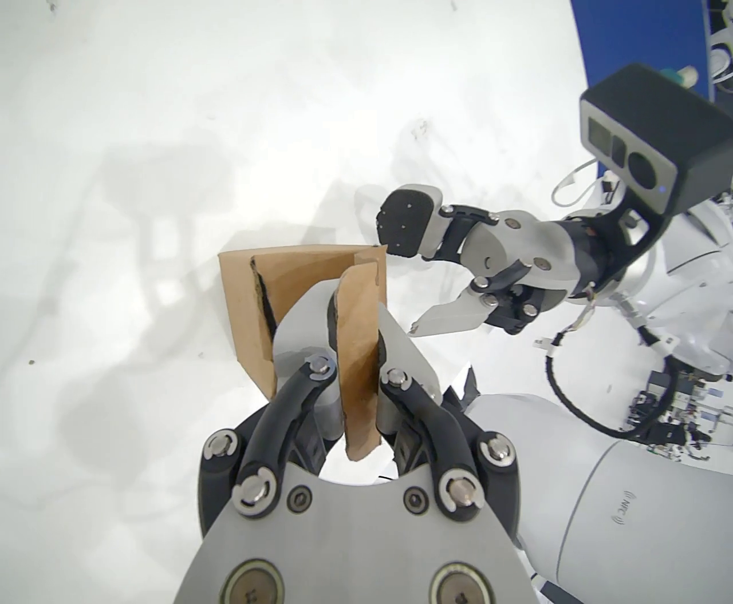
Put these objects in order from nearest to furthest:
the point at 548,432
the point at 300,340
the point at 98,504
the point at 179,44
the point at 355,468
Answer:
the point at 300,340 → the point at 179,44 → the point at 98,504 → the point at 355,468 → the point at 548,432

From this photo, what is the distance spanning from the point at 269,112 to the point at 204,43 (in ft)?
0.174

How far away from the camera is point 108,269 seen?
0.157 meters

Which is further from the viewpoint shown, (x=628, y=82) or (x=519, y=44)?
(x=519, y=44)

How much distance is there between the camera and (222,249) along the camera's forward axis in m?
0.189

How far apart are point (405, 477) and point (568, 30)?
638 mm

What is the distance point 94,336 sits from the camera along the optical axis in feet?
0.522

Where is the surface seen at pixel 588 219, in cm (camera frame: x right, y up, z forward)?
(16.9, 6.5, 19.1)

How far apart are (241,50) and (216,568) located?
25.7cm

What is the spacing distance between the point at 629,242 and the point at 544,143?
1.000 ft

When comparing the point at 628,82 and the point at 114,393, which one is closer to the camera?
the point at 628,82

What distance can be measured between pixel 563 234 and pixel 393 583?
21.2cm

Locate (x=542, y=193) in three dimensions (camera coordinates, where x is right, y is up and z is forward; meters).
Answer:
(0.281, 0.176, 0.402)

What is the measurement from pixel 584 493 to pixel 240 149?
498mm

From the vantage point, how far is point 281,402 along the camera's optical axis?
0.252 feet

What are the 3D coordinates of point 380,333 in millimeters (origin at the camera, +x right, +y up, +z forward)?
(9, -9, 107)

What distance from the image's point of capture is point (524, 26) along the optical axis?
311 millimetres

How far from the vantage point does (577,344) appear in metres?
2.633

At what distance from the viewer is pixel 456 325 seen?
16.2 cm

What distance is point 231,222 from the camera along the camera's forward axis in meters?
0.189

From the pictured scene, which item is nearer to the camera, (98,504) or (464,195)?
(98,504)

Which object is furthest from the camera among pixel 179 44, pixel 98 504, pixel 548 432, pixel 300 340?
pixel 548 432

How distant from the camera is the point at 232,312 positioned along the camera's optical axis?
0.596 feet
